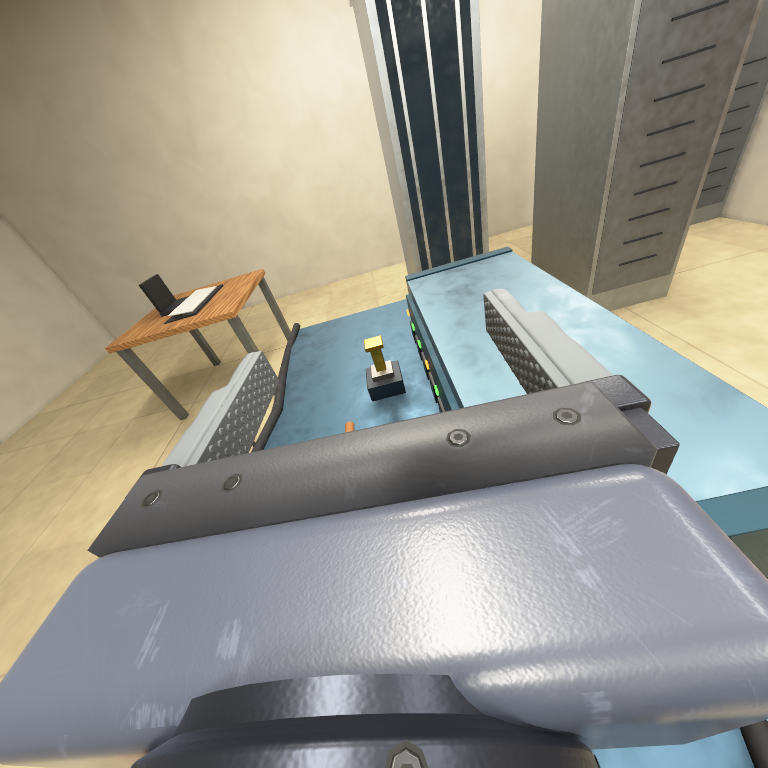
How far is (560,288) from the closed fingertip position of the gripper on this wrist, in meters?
0.576

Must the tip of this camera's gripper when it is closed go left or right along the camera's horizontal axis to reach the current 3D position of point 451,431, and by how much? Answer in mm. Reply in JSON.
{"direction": "right", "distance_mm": 20}

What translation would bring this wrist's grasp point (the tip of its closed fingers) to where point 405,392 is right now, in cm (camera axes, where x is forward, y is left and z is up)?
(62.0, -6.0, -4.3)

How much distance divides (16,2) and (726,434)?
548.7 cm

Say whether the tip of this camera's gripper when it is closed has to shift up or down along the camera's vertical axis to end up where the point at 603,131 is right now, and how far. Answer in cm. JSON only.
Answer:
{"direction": "up", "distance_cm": 136.9}

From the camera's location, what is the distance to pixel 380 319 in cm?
113.3

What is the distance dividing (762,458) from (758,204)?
4.129 m

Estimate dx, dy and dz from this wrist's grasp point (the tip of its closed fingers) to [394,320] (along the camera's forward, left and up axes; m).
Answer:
(0.945, -0.043, 0.205)

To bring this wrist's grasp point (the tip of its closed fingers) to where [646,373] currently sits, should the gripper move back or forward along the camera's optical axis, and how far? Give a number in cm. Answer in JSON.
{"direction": "forward", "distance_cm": 22.6}

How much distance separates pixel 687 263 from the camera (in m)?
2.517

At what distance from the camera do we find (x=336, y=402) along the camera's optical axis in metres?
0.818

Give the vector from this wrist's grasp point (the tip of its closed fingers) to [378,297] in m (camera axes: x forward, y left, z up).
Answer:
(3.433, 0.058, 0.986)

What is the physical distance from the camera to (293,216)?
388.7 cm

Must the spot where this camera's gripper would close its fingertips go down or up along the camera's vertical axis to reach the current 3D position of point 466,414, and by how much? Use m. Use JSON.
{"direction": "down", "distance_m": 0.029}

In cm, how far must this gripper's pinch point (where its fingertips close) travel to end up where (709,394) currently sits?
40.6

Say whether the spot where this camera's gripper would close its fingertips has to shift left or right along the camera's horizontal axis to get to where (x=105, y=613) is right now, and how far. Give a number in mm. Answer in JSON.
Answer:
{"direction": "left", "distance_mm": 41}

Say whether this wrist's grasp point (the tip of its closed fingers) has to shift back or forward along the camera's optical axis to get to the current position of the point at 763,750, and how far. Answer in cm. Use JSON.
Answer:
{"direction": "forward", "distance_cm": 11.3}

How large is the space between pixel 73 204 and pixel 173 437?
341.3 centimetres

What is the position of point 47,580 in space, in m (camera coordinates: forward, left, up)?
(1.687, 1.844, -1.077)

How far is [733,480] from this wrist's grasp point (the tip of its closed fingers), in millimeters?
345
